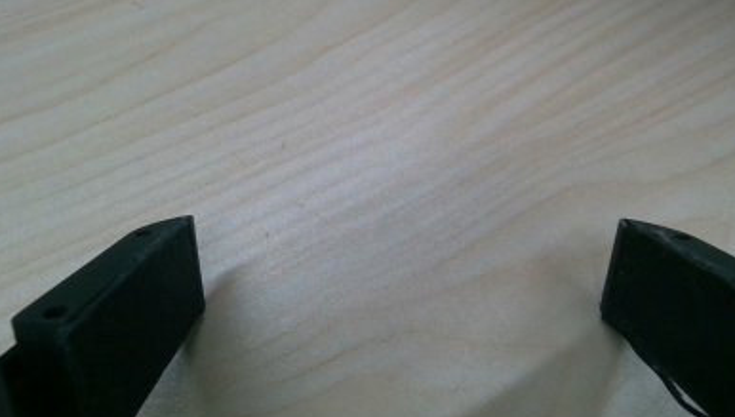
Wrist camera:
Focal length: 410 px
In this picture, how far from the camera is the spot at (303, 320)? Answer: Close to 0.097 m.
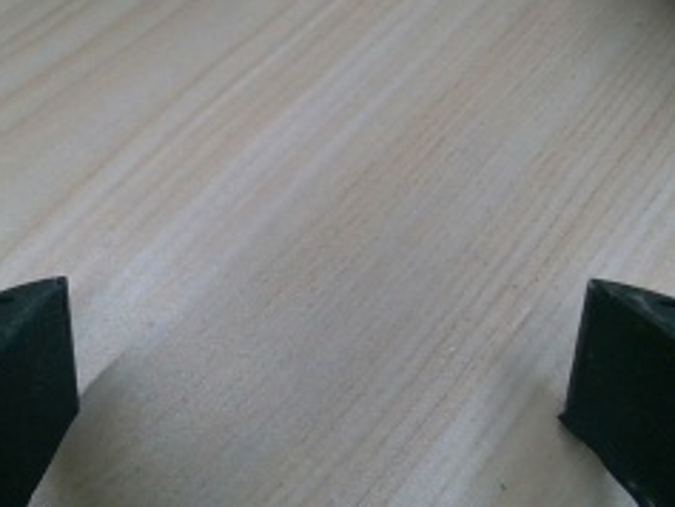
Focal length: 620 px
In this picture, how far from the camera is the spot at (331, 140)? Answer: Close to 0.132 m.
